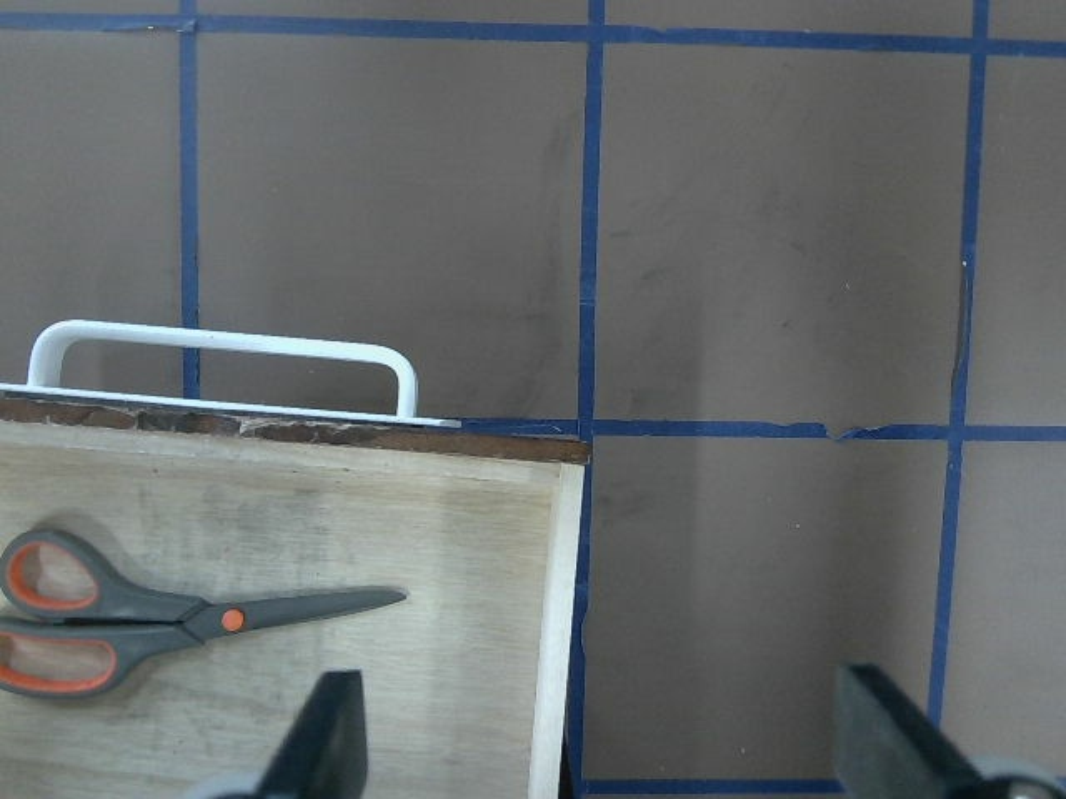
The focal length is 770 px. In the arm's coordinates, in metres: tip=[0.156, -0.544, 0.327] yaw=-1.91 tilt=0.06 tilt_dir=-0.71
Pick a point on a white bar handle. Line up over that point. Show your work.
White bar handle: at (54, 342)
Where the gripper would land: (556, 519)
Offset right in the picture ≈ -0.217 m
Offset up in the picture ≈ 0.081 m
Picture right, in the arm's axes = (cos(yaw), sin(yaw)) = (cos(-1.91), sin(-1.91)) = (-0.333, -0.943)
Picture up, in the arm's axes = (-sin(yaw), cos(yaw)) = (0.943, -0.333)
Move = offset right · picture right + offset up · picture up = -0.217 · (-0.333, -0.943) + 0.081 · (0.943, -0.333) = (0.149, 0.178) m
Goal = tip + move = (0.156, -0.544) + (0.149, 0.178) = (0.305, -0.366) m
Length of the move = √(0.149² + 0.178²) = 0.232 m
Lined up to begin with (within 0.02 m)? 0.232 ≥ 0.02, so no
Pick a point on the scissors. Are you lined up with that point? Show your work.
Scissors: at (102, 625)
Where the gripper would land: (556, 519)
Offset right in the picture ≈ -0.210 m
Offset up in the picture ≈ -0.050 m
Picture right, in the arm's axes = (cos(yaw), sin(yaw)) = (cos(-1.91), sin(-1.91)) = (-0.333, -0.943)
Picture up, in the arm's axes = (-sin(yaw), cos(yaw)) = (0.943, -0.333)
Move = offset right · picture right + offset up · picture up = -0.210 · (-0.333, -0.943) + (-0.050) · (0.943, -0.333) = (0.023, 0.215) m
Goal = tip + move = (0.156, -0.544) + (0.023, 0.215) = (0.179, -0.329) m
Length of the move = √(0.023² + 0.215²) = 0.216 m
Lined up (within 0.02 m)? 0.216 ≥ 0.02, so no
